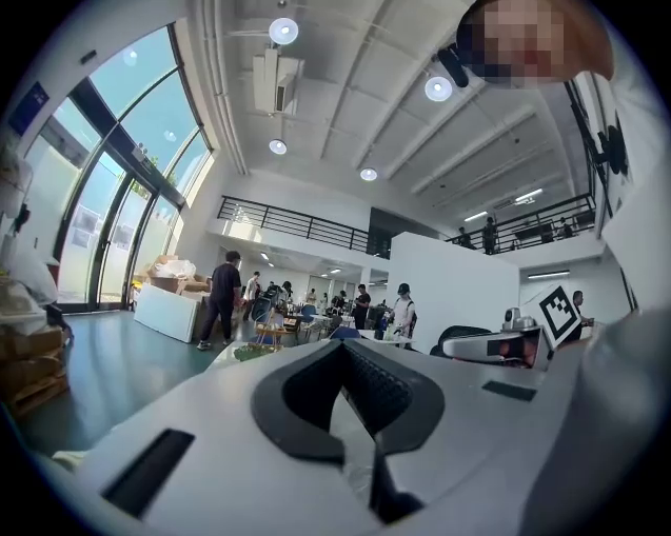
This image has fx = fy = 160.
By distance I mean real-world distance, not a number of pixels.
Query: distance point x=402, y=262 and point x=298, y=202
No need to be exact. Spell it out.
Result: three hundred ninety-nine centimetres
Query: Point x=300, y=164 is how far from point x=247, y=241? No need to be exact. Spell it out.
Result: three hundred thirty-three centimetres
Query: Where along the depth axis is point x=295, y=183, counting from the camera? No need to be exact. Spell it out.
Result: five hundred eight centimetres
